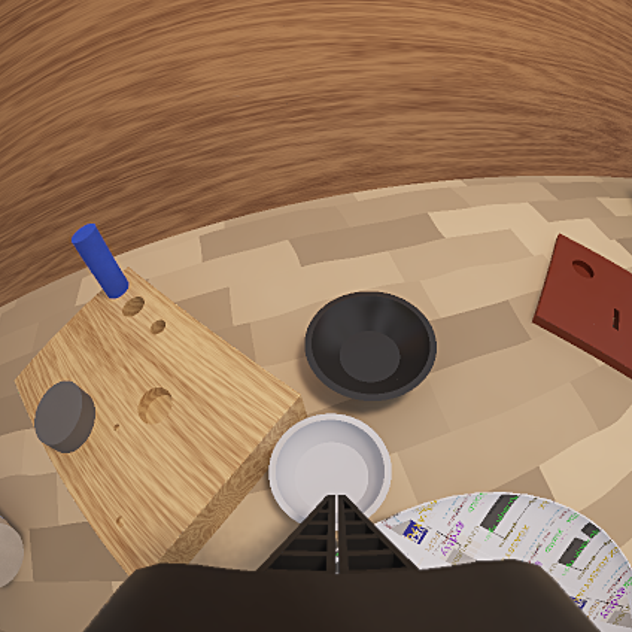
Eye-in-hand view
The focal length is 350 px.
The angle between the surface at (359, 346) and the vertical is 90 deg.
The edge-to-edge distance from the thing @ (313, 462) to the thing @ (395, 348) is 1.1 centimetres.
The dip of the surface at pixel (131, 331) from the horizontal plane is 0 deg.
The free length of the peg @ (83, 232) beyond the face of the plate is 6.2 centimetres.
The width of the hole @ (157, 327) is 1.3 centimetres.
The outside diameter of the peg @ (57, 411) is 4.6 centimetres.
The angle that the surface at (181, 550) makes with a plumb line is 0 deg.
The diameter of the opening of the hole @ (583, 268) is 2.6 centimetres.
